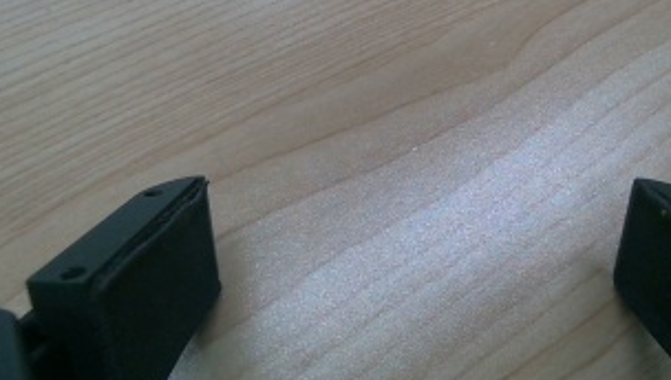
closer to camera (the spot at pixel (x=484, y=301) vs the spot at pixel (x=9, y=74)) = the spot at pixel (x=484, y=301)
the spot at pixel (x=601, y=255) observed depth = 9.8 cm
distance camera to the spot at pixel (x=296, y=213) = 10.9 cm
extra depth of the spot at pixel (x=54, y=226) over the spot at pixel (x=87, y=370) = 4.7 cm
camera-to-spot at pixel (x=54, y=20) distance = 14.0 cm
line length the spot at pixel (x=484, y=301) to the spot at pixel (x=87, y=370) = 7.0 cm
